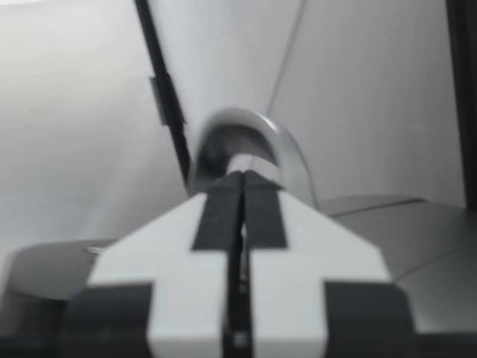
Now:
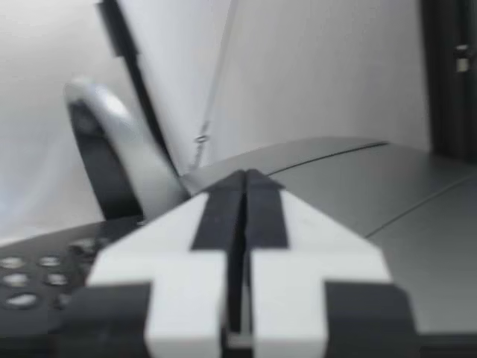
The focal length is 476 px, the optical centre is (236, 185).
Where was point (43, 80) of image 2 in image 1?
[94, 144]
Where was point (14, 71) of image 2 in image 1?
[69, 135]
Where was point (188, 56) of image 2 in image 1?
hidden
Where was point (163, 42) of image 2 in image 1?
[208, 113]
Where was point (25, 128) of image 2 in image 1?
[73, 188]
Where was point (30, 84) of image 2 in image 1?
[82, 148]
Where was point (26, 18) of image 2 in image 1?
[85, 89]
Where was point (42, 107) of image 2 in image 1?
[91, 169]
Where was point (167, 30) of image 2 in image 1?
[212, 102]
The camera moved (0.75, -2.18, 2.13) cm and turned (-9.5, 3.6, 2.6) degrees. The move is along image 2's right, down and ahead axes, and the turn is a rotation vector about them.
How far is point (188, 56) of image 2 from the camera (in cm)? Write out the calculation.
Same point in image 1: hidden, so can't triangulate
Estimated depth ≈ 65.0 cm
